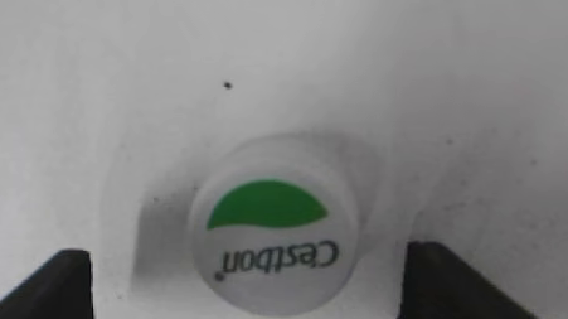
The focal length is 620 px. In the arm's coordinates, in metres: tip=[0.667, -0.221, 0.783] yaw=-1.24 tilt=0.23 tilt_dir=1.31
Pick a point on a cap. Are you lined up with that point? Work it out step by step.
Cap: pixel (276, 223)
Going straight down, the gripper lands at: (251, 294)
Error right in the picture ≈ 0.006 m
Error up in the picture ≈ 0.017 m
Picture right, in the arm's axes = (cos(yaw), sin(yaw)) = (cos(-1.24), sin(-1.24)) = (0.325, -0.946)
Picture up, in the arm's axes = (-sin(yaw), cos(yaw)) = (0.946, 0.325)
Move = error right × picture right + error up × picture up = 0.006 × (0.325, -0.946) + 0.017 × (0.946, 0.325) = (0.018, 0.000) m
New position = tip + move = (0.667, -0.221) + (0.018, 0.000) = (0.685, -0.221) m
Length of the move = √(0.018² + 0.000²) = 0.018 m
Lined up (within 0.02 m)? 0.018 < 0.02, so yes
